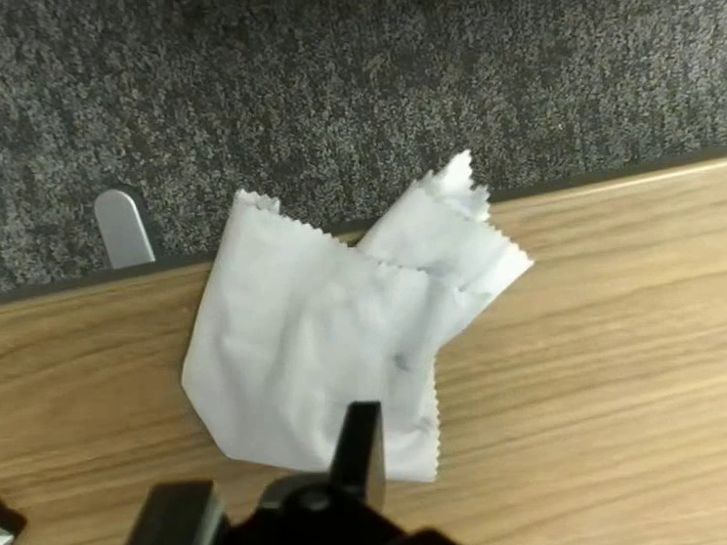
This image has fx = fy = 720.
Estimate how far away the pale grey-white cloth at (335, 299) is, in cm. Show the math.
True size: about 9.0 cm
Edges: (215, 260), (453, 337)
Apparent size = sqrt((453 - 215)^2 + (337 - 260)^2) = 250 px
Distance = focal length * true size / apparent size = 720 * 9.0 / 250 = 25.9 cm
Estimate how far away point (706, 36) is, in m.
0.909
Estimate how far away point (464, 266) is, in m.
0.255
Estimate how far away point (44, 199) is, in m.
0.942
